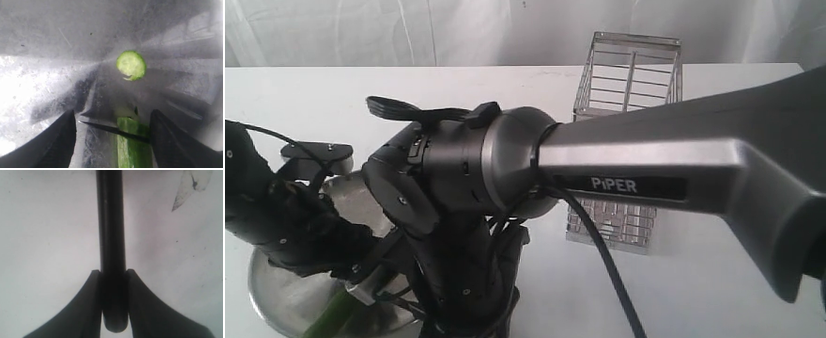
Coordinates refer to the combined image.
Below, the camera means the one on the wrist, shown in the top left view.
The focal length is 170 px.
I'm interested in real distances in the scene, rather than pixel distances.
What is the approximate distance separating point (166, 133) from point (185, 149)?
0.02 meters

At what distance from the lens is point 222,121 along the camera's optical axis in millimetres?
152

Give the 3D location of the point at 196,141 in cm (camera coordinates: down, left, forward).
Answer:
(2.6, -3.9, 8.1)

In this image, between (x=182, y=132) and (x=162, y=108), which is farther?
(x=162, y=108)

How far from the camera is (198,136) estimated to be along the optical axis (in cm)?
14.8

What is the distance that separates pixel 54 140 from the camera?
0.08 metres

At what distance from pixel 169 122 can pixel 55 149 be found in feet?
0.20

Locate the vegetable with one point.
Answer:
[134, 147]

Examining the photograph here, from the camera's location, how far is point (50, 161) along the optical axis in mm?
77

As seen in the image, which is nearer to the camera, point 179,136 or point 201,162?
point 201,162

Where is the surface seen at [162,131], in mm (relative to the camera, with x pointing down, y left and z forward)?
(26, -28, 97)

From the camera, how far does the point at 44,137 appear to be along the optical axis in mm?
83

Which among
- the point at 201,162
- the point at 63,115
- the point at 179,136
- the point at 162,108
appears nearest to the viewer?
the point at 201,162

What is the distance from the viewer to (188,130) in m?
0.15

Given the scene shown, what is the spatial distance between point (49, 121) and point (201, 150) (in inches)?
3.99

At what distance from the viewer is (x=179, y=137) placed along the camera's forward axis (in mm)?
83

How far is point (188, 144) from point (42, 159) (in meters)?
0.06

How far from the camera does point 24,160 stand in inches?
2.55
